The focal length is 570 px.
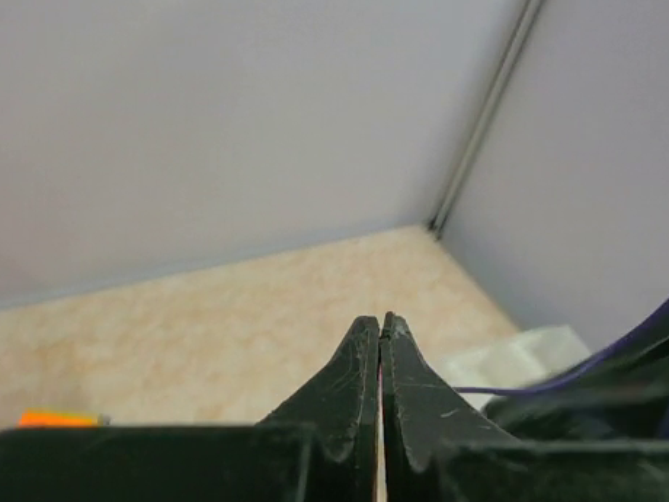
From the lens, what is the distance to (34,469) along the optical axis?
34mm

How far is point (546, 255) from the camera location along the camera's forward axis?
38.24 inches

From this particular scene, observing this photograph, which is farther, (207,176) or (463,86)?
(463,86)

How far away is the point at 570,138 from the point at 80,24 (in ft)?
2.306

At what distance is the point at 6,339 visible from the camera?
2.423 feet

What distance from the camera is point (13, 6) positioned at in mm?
567

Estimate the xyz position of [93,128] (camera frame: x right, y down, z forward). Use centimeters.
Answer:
(-28.2, -14.3, 68.9)

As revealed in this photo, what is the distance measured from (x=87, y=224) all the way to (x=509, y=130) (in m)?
0.694

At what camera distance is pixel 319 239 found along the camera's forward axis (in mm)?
1029

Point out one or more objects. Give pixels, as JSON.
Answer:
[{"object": "purple strand", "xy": [517, 389]}]

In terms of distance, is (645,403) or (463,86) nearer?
(645,403)

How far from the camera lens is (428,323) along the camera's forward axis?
36.53 inches

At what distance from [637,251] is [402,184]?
0.421 metres

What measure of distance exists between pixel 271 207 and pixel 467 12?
1.406 feet

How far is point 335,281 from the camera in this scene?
953 millimetres

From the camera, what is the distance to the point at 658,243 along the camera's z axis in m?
0.798

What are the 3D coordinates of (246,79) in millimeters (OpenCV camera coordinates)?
(-112, -221, 745)

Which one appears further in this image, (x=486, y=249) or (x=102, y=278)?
(x=486, y=249)
